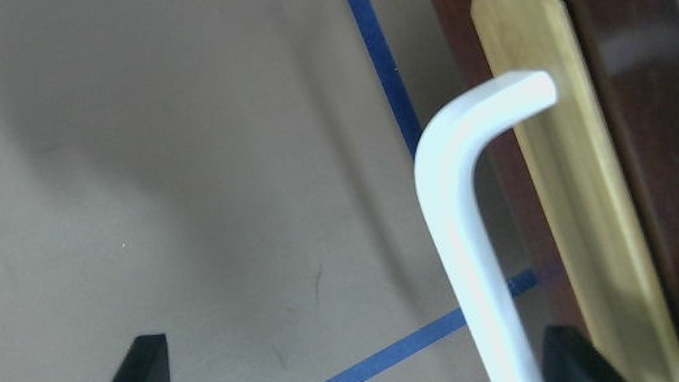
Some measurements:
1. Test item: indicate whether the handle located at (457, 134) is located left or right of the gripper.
Right
